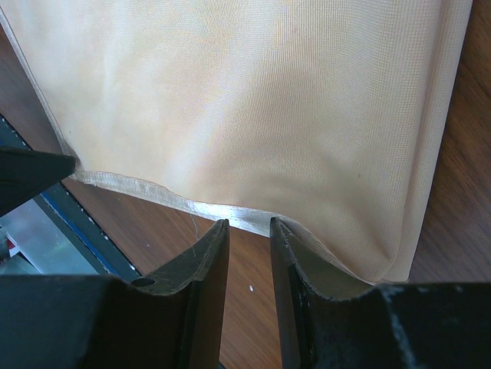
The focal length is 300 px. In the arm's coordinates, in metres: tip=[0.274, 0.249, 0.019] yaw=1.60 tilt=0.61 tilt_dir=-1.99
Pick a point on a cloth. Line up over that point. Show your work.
Cloth: at (248, 111)
Where the gripper would land: (256, 217)
Gap right in the picture ≈ -0.003 m
Gap up in the picture ≈ 0.056 m
Picture right, in the arm's axes = (cos(yaw), sin(yaw)) = (cos(1.60), sin(1.60)) = (-0.029, 1.000)
Picture up, in the arm's axes = (-sin(yaw), cos(yaw)) = (-1.000, -0.029)
Move = gap right × picture right + gap up × picture up = -0.003 × (-0.029, 1.000) + 0.056 × (-1.000, -0.029) = (-0.056, -0.005) m
New position = tip + move = (0.274, 0.249) + (-0.056, -0.005) = (0.218, 0.244) m
Length of the move = √((-0.056)² + (-0.005)²) = 0.056 m
Already lined up (within 0.02 m)? 0.056 ≥ 0.02, so no
